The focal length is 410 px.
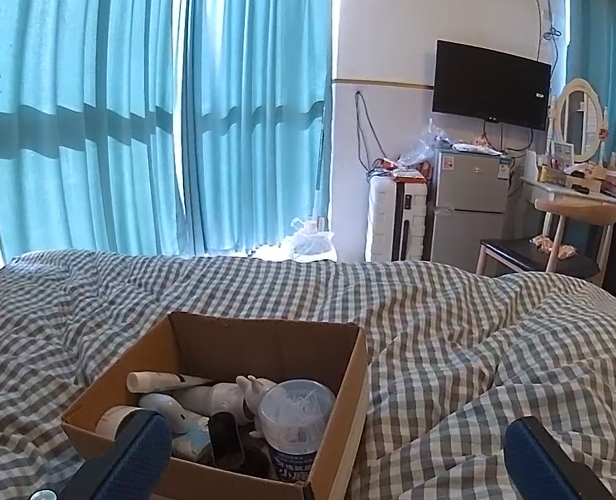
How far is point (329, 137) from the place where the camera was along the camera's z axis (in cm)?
236.6

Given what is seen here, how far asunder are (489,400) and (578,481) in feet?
1.044

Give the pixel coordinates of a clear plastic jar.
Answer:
[297,424]

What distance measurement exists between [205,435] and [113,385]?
10.2 cm

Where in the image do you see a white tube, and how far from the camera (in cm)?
(159, 381), 37.0 cm

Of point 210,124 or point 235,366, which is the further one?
point 210,124

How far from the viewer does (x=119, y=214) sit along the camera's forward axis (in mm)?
1715

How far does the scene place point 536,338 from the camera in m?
0.450

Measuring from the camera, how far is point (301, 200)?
2.564 m

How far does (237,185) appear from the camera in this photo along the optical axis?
252.3 centimetres

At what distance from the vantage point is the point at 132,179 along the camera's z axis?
5.896ft

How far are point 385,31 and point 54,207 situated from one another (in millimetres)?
1925

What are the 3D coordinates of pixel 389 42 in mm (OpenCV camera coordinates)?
(443, -1222, 2113)

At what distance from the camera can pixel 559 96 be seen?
6.635ft

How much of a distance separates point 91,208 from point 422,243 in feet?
5.169

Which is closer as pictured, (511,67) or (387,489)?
(387,489)

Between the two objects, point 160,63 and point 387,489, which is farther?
point 160,63

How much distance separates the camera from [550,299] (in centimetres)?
60.9

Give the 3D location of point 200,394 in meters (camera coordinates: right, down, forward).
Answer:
(-0.117, 0.151, 0.403)
